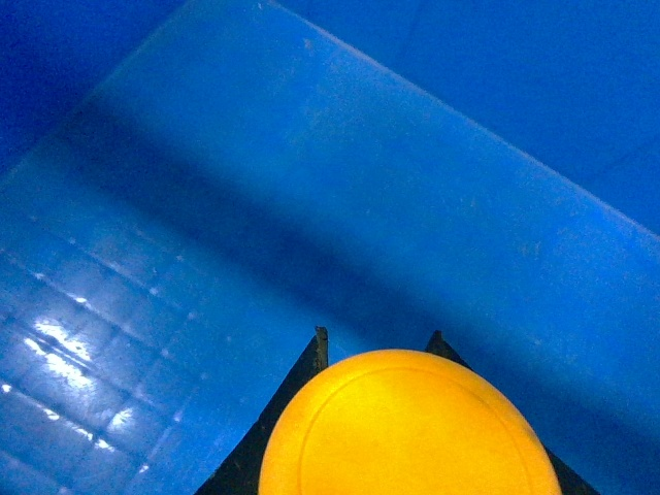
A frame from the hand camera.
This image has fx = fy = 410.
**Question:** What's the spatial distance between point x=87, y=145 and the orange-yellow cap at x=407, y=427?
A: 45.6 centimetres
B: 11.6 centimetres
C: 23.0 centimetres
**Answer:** C

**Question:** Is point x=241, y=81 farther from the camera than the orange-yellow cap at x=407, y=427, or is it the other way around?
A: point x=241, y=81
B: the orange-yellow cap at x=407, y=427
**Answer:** A

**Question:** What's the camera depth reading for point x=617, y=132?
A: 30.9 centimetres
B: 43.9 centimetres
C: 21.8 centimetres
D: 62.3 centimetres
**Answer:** C

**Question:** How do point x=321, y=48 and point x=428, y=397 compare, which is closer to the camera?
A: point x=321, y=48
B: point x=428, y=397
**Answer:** B

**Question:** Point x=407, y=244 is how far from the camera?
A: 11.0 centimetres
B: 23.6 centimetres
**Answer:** B

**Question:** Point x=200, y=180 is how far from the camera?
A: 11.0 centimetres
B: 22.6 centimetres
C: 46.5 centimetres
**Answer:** B

